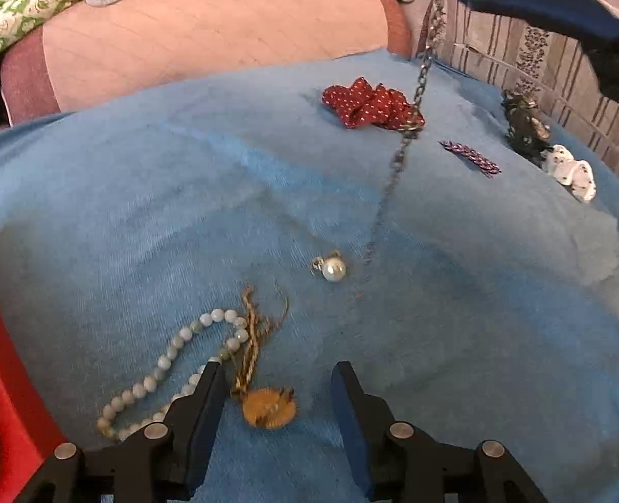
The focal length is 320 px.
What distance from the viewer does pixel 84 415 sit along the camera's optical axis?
8.9 cm

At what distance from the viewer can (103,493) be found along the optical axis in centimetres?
4.9

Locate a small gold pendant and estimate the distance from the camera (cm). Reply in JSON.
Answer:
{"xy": [269, 408], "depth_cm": 10.0}

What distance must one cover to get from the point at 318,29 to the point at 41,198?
52.4 centimetres

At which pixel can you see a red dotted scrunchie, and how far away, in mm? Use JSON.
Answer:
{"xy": [371, 104], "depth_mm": 261}

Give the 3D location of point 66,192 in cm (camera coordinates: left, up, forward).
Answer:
(18.3, 5.2, 18.6)

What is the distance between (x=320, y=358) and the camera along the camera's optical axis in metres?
0.12

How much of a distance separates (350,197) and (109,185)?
0.17 meters

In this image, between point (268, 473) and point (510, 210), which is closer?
point (268, 473)

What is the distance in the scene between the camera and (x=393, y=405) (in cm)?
10.9

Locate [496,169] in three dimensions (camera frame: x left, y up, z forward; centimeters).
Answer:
(-17.7, 8.2, 25.4)

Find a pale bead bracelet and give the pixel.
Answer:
(164, 372)

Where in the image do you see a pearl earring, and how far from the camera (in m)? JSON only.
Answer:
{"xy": [333, 269], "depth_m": 0.150}

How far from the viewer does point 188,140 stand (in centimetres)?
23.7

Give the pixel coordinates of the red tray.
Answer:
(1,357)

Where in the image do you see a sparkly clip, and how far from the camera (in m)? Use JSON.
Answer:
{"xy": [471, 158], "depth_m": 0.264}

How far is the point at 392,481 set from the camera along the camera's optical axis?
0.06 metres

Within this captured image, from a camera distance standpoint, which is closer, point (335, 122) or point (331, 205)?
point (331, 205)

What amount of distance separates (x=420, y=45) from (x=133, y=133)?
681 mm

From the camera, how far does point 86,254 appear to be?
14.7 cm

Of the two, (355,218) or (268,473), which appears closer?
(268,473)

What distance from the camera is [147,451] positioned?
2.25 inches

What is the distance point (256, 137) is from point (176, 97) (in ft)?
0.54
